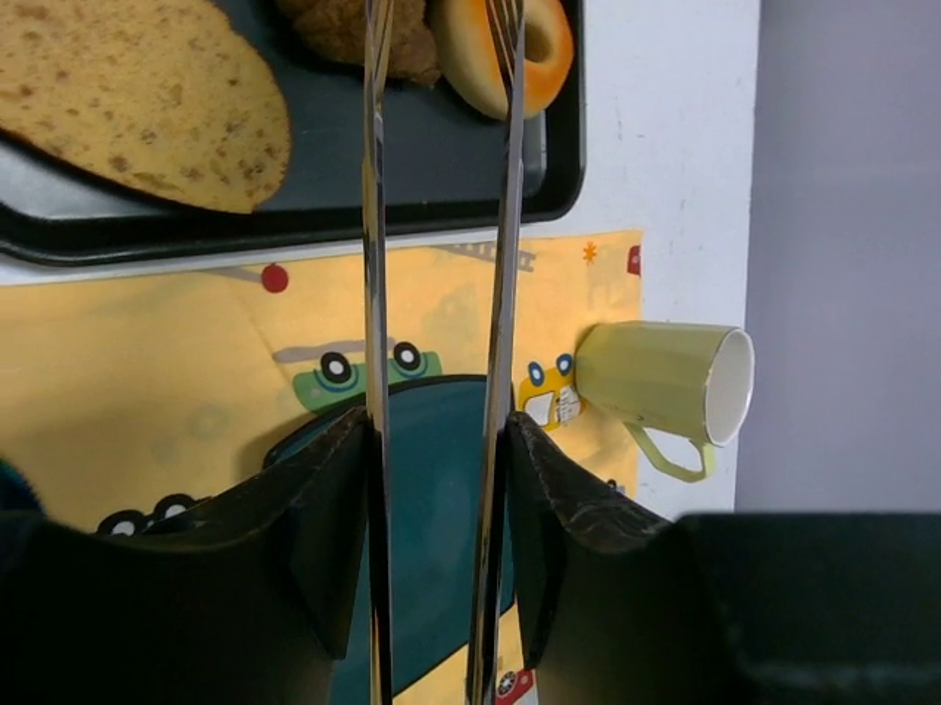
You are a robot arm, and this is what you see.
Which direction, right or left, would a robot push the bread @ <141, 91> to get it to the donut @ <544, 25>?
right
Is the bread @ <141, 91> at a smaller or larger distance from the camera than the donut @ <544, 25>? Say closer or farther.
closer
